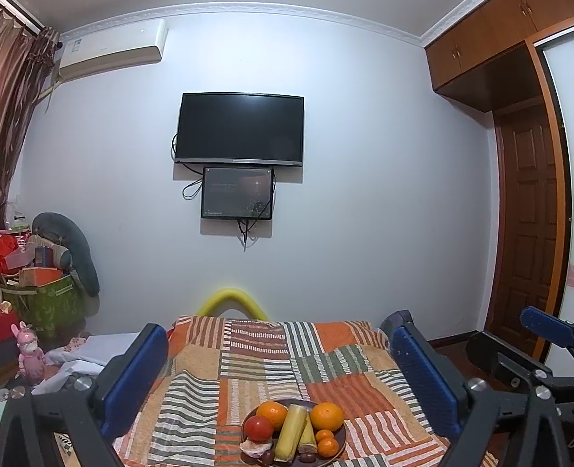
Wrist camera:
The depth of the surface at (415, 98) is 1.69 m.
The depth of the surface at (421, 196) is 1.73 m.
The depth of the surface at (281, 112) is 1.48 m.
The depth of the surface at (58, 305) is 1.08 m.
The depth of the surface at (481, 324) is 1.87 m.
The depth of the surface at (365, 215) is 1.67 m.
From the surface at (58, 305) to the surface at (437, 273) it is 2.51 m.
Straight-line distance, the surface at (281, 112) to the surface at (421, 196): 1.09 m.
